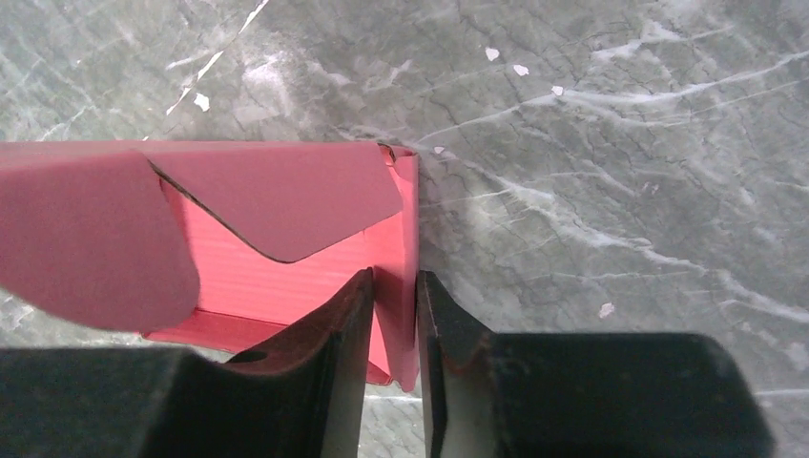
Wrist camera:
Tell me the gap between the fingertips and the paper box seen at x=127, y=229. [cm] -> About 8.9 centimetres.
